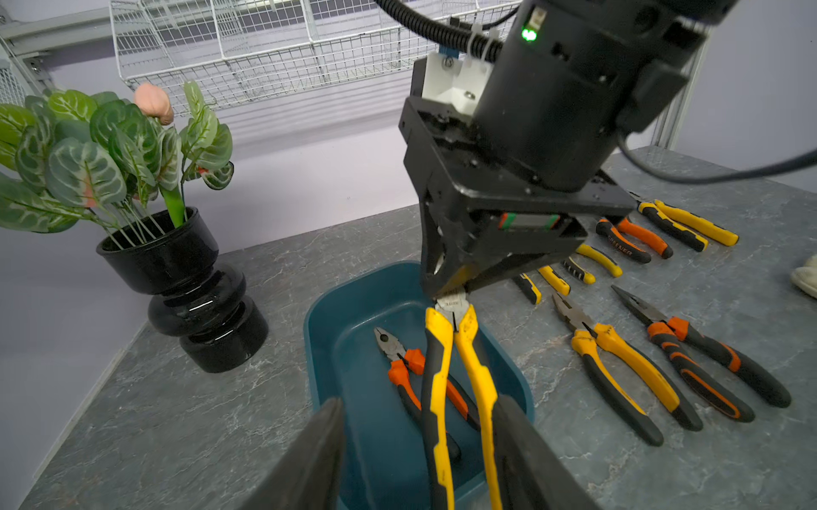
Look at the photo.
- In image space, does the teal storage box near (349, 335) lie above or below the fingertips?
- In the photo, the teal storage box near (349, 335) is above the fingertips.
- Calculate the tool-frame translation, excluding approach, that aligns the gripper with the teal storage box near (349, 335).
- It's 8.3 cm to the left and 17.7 cm down.
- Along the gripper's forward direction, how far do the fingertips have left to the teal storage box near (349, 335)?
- Estimated 22.8 cm.
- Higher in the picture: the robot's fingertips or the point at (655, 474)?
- In the picture, the robot's fingertips appear higher than the point at (655, 474).
